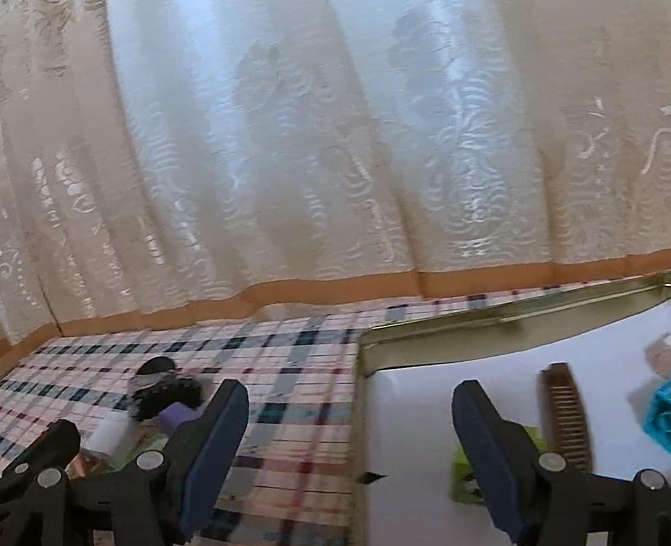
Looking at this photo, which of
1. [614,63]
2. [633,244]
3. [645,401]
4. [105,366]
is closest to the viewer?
[645,401]

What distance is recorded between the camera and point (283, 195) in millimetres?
389

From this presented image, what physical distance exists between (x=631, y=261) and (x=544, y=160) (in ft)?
0.531

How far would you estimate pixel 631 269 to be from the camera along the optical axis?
32.9cm

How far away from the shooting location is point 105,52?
1.065 feet

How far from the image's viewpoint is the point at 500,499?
6.8cm

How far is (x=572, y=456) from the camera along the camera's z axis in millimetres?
146

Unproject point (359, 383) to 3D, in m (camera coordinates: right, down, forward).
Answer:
(0.015, 0.070, 0.231)

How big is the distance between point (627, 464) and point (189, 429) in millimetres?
216

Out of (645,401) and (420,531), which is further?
(645,401)

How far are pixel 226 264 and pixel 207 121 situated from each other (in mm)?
168

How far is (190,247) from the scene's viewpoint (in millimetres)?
409

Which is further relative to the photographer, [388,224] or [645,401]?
[388,224]

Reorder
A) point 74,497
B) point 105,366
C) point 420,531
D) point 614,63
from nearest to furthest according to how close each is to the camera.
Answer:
point 74,497 → point 420,531 → point 614,63 → point 105,366

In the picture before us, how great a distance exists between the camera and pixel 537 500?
0.061 metres

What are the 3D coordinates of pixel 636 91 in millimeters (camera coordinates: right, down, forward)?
(300, -189, 251)

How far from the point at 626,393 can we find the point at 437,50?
1.048ft

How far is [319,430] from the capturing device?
243 mm

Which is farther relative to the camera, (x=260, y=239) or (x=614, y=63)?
(x=260, y=239)

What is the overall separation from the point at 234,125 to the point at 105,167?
0.171m

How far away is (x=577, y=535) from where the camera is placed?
46 millimetres

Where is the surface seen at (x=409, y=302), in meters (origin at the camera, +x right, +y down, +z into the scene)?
(0.080, 0.032, 0.396)

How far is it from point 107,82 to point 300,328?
0.374m
